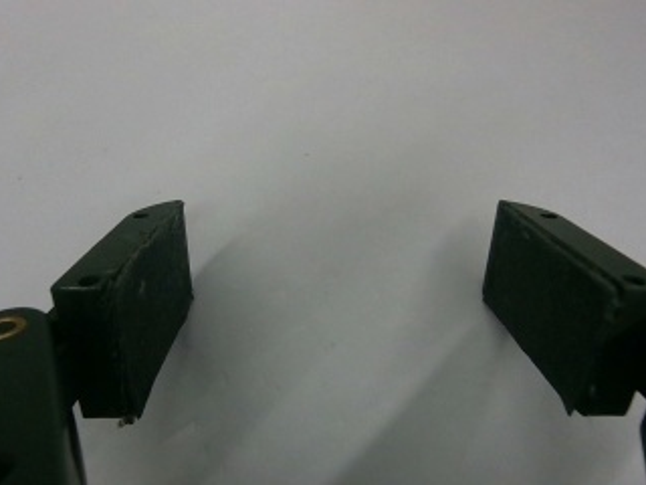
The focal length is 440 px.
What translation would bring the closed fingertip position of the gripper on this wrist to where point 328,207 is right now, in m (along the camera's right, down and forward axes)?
(-0.005, -0.012, 0.011)

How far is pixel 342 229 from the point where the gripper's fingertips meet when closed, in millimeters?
10

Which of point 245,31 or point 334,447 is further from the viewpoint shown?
point 245,31

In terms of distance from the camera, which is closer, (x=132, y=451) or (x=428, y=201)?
(x=132, y=451)

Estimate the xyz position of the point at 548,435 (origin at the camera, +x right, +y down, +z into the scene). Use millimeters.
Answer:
(51, 44, 101)

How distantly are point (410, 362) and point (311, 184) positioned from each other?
0.180 feet

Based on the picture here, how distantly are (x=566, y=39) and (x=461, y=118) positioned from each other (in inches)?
2.11

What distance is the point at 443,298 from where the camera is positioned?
114 millimetres

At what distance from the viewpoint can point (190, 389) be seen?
102 mm

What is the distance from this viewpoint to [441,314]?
0.112 m

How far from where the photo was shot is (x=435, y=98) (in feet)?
0.459

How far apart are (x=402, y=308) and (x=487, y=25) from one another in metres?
0.107

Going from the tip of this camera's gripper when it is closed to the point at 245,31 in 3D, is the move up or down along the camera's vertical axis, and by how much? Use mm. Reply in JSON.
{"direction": "up", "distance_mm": 74}

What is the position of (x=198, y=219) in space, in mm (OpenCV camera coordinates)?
(-34, -6, 120)

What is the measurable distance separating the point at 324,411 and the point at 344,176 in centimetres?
6.4

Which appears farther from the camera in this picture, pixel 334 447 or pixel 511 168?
pixel 511 168

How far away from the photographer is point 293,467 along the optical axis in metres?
0.096

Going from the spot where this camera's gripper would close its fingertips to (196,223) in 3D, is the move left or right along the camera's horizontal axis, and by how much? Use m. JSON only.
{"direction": "left", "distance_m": 0.041}

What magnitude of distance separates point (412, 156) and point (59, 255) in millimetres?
102

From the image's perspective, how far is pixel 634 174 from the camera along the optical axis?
0.130 meters

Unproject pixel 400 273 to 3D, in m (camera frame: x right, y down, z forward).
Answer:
(0.020, 0.008, 0.116)

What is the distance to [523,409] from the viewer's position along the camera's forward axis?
10.3 cm

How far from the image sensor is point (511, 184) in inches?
5.03

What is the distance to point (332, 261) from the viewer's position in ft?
0.382

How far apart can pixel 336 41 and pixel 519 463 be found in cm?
13.4
